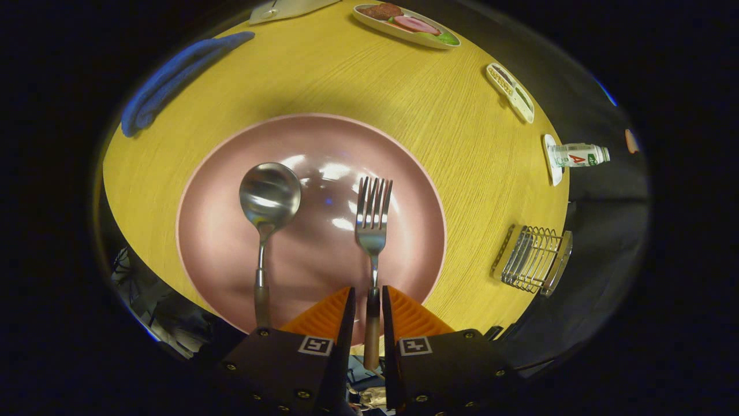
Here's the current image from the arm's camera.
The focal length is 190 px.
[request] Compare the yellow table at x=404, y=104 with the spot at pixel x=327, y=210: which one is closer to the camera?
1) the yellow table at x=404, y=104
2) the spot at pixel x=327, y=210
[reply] 2
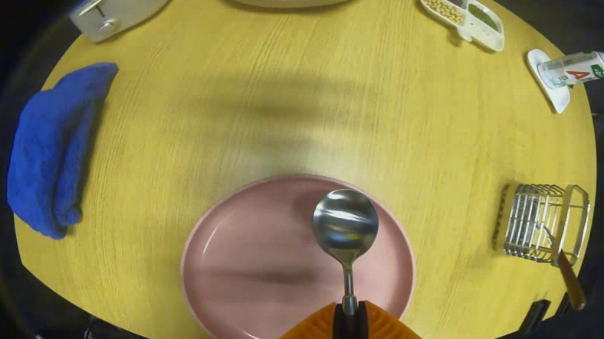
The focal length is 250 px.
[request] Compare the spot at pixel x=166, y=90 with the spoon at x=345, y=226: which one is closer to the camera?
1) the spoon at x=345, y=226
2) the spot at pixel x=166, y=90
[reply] 1
